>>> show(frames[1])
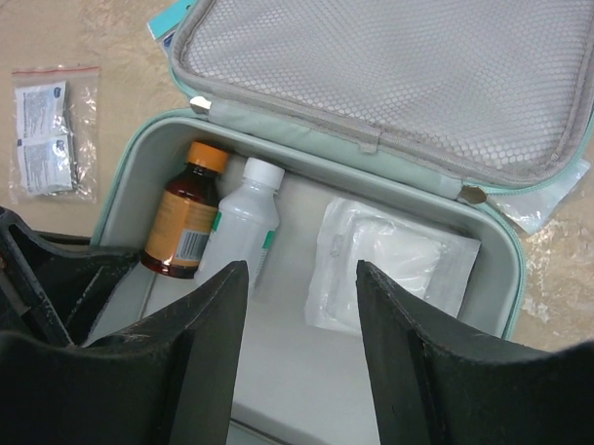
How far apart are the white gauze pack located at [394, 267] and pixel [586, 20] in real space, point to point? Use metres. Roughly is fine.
roughly 0.19 m
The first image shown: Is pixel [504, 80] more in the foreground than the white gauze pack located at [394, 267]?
yes
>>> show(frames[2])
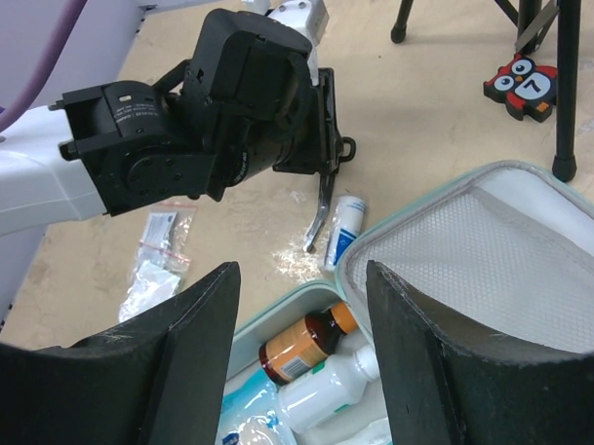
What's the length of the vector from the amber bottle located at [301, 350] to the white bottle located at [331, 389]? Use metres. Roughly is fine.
It comes to 0.04 m.
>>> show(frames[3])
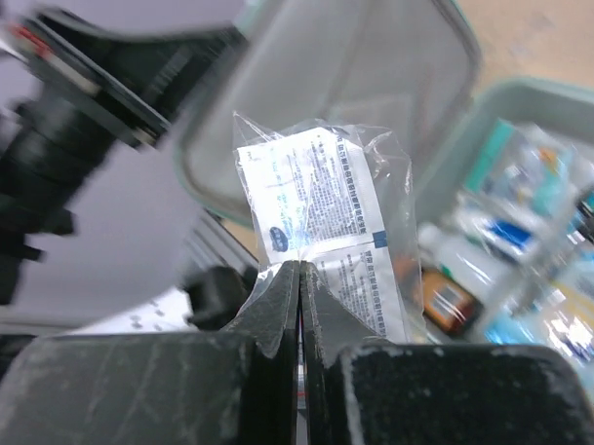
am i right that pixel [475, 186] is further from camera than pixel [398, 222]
yes
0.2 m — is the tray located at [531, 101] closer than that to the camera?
no
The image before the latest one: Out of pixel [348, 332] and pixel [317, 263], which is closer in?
Pixel [348, 332] is closest.
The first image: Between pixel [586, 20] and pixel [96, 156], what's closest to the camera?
Pixel [586, 20].
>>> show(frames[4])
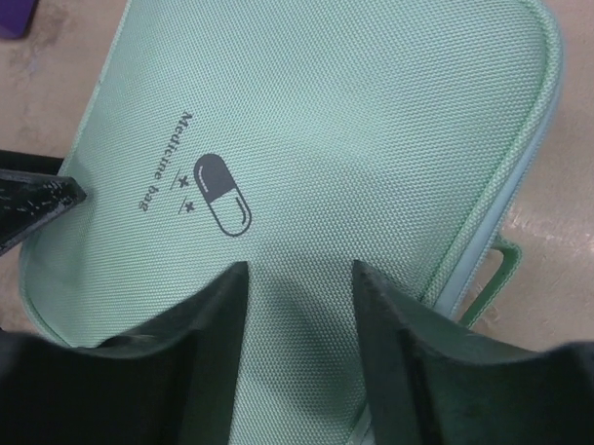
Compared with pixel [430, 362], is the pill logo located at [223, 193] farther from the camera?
yes
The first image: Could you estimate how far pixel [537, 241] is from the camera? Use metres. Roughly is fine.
The camera is 0.27 m from pixel [537, 241].
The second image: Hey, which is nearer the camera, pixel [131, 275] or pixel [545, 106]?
Closer: pixel [545, 106]
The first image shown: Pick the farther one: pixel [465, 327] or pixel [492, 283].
Pixel [492, 283] is further away.
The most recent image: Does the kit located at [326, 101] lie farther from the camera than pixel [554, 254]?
no
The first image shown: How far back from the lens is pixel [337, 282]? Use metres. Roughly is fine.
I'd estimate 0.29 m.
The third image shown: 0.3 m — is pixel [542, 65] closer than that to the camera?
no
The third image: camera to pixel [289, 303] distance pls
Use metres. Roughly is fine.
Approximately 0.10 m.
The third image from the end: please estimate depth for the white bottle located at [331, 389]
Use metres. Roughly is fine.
0.33 m.
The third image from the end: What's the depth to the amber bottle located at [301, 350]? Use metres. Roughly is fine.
The camera is 0.35 m from the amber bottle located at [301, 350].
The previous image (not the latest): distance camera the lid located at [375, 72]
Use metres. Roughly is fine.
I'd estimate 0.31 m.
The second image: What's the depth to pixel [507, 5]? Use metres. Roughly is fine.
0.37 m from the camera.
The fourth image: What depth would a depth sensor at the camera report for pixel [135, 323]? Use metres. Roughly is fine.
Pixel [135, 323] sits about 0.19 m away.
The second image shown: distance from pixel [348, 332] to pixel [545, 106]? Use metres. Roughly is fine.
Best guess: 0.28 m.
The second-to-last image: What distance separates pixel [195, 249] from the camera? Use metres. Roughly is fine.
I'd estimate 0.77 m.
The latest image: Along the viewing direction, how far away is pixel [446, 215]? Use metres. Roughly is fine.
Looks like 0.14 m.
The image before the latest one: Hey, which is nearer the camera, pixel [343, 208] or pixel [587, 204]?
Pixel [343, 208].
